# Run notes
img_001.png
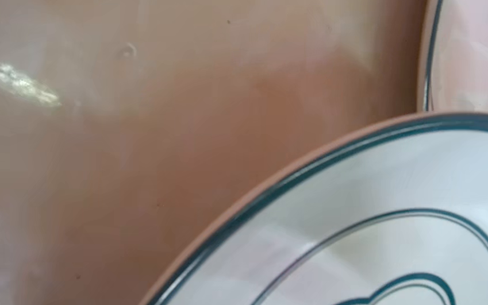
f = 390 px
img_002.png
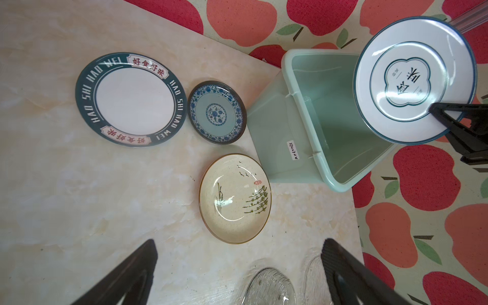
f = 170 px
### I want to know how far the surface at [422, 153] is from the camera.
About 0.525 metres.

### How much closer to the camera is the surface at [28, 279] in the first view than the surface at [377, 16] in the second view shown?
0.379 metres.

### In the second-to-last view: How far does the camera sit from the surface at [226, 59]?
About 0.103 metres.

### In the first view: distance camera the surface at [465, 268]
About 0.118 metres.

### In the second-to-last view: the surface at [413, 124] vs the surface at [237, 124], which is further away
The surface at [237, 124].

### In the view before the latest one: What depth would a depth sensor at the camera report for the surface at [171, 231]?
About 0.108 metres.

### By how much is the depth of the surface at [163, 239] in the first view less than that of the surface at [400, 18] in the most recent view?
0.363 metres.

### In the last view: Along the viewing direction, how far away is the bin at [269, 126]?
About 0.383 metres.

